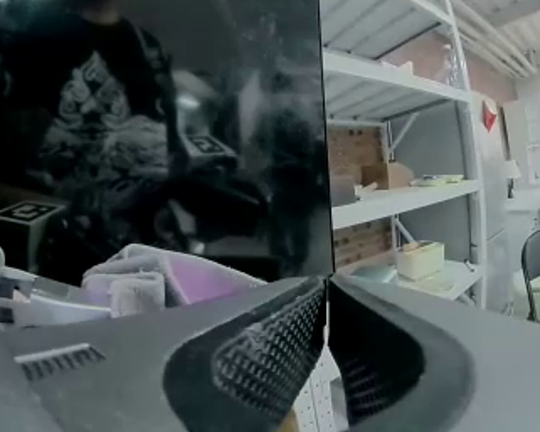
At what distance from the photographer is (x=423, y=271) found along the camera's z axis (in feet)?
3.72

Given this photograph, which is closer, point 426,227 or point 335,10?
point 335,10

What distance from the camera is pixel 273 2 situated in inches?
7.47

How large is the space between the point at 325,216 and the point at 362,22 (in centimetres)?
135.0

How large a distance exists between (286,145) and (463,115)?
1.45m

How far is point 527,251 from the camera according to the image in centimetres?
84.2

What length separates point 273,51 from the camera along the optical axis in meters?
0.20

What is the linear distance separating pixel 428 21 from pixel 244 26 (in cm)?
141.4

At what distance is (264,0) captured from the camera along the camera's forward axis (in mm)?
189

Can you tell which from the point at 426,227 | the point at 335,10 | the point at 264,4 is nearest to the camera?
the point at 264,4

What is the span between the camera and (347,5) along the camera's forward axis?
90.0 cm

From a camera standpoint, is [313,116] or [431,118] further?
[431,118]

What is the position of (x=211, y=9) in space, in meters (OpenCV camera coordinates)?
(-0.063, -0.181, 0.185)

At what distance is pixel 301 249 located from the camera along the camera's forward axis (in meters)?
0.24

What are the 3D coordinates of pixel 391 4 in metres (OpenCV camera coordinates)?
(0.543, -0.993, 0.839)

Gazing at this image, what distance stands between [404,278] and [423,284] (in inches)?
4.30

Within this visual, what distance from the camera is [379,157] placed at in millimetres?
1637

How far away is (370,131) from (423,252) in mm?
903

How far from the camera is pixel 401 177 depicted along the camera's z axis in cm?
110.0

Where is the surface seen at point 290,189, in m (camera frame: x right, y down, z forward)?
(0.018, -0.024, 0.232)

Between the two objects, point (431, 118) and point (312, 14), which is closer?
point (312, 14)

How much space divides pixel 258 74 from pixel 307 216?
0.14 meters

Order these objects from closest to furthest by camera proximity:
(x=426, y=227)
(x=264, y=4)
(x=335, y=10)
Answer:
(x=264, y=4) → (x=335, y=10) → (x=426, y=227)
